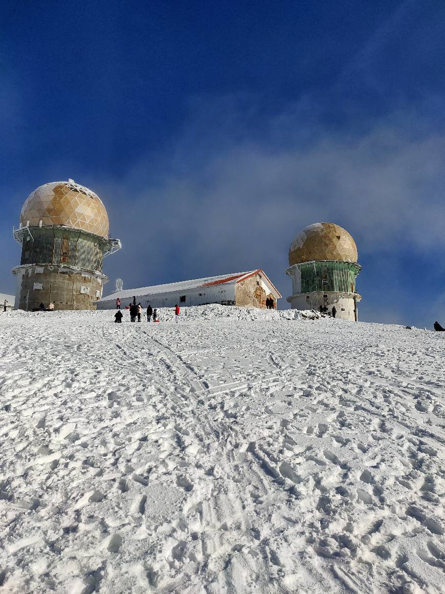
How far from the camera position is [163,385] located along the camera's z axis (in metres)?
6.24

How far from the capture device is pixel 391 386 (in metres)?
6.39

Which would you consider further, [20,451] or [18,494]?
[20,451]

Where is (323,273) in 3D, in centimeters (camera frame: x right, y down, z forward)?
(1192, -276, 3794)

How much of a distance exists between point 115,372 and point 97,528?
4549 mm

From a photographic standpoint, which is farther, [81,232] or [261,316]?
[81,232]

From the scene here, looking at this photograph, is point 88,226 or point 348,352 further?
point 88,226

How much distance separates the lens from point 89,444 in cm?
397

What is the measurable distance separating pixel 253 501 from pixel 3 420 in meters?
3.65

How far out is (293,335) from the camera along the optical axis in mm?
14570

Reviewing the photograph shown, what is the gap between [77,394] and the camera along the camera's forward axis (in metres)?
5.54

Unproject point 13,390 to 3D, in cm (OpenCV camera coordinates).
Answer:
(-361, 162, 551)

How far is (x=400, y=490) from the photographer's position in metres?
3.21

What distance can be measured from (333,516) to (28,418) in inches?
163

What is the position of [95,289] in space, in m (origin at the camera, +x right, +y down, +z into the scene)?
(-13.79, -0.81, 34.84)

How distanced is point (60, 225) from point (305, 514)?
35.0 metres

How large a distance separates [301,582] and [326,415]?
288 centimetres

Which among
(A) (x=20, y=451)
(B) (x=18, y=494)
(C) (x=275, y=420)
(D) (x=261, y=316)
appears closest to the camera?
(B) (x=18, y=494)

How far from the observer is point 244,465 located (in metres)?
3.57

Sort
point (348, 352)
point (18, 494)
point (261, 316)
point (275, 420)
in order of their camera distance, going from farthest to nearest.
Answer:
point (261, 316) > point (348, 352) > point (275, 420) > point (18, 494)

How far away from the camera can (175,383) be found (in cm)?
640

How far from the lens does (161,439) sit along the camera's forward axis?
4121 mm

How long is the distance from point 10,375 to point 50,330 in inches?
334
